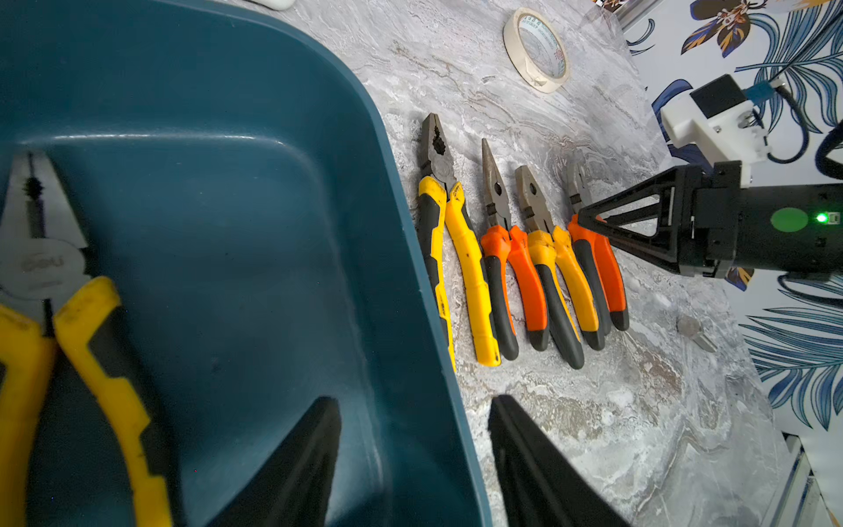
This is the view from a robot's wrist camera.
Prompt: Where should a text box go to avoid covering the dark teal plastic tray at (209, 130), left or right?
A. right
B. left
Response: A

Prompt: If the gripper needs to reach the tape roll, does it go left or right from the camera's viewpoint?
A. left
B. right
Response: B

